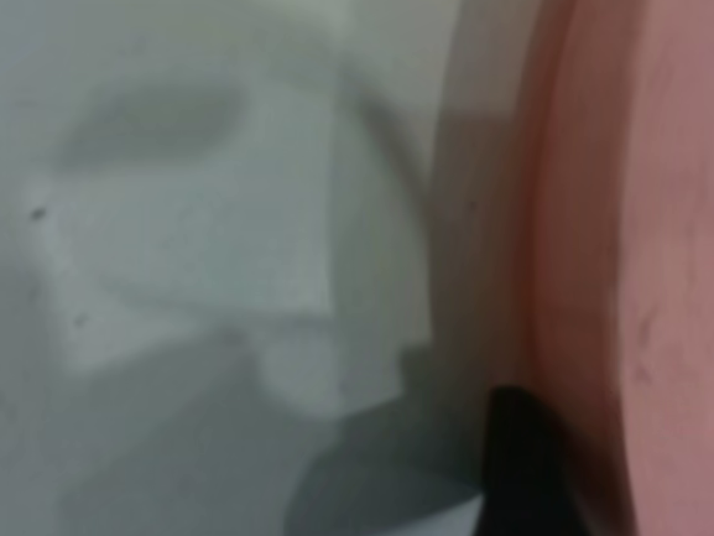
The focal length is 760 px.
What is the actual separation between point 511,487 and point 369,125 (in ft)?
0.170

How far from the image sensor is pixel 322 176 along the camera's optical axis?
0.104m

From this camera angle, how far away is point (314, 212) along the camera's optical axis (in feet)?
0.343

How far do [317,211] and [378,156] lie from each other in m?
0.012

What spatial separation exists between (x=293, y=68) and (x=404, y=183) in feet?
0.076

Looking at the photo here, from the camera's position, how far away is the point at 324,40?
0.332 ft

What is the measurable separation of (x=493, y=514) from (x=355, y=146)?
0.051 m

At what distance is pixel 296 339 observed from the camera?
0.348 feet

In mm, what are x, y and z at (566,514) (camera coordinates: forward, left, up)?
(90, -25, -29)

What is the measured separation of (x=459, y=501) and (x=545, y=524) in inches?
1.52

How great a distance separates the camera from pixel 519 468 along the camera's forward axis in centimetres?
9.8

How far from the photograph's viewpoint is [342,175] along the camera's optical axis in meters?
0.105

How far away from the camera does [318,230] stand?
4.14 inches

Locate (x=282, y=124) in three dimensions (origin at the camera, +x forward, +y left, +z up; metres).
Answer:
(0.100, 0.010, 0.019)

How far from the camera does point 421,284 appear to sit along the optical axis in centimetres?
11.5

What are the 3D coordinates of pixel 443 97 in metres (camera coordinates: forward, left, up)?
(0.111, -0.013, 0.025)

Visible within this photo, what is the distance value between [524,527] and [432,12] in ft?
0.229

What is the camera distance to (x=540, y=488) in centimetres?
9.3
